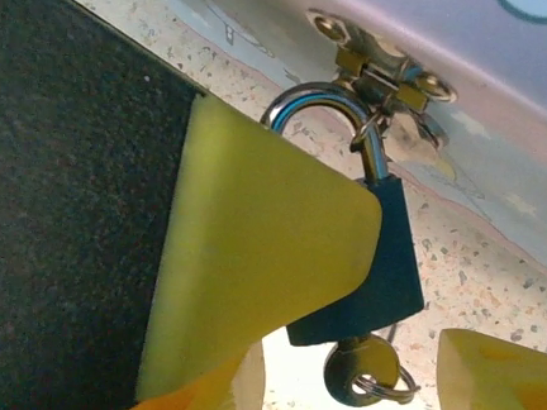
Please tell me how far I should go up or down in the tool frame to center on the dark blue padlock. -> Around 18mm up, I think.
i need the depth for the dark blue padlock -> Roughly 88mm from the viewpoint.
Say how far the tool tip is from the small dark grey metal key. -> 4mm, roughly.
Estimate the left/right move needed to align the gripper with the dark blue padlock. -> About 6mm to the right.
